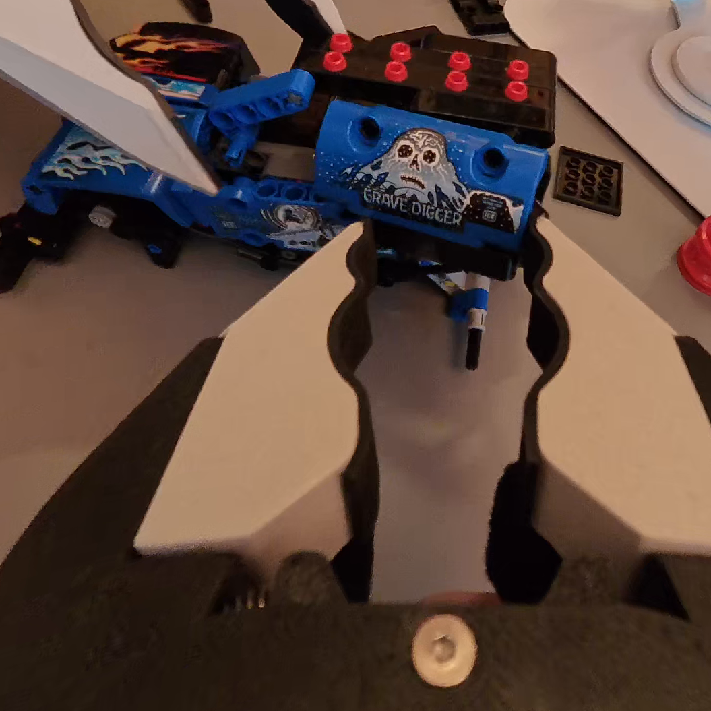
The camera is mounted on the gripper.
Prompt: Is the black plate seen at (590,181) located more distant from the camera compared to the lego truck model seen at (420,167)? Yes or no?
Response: Yes

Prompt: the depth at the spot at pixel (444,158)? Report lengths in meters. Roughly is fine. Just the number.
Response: 0.12

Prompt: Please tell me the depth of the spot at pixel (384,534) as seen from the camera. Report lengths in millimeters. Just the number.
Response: 176

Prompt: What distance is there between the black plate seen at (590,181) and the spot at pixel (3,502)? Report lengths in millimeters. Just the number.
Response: 240

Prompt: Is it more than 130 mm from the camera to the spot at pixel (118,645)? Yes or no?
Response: No

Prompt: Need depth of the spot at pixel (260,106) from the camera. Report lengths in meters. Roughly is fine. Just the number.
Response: 0.14

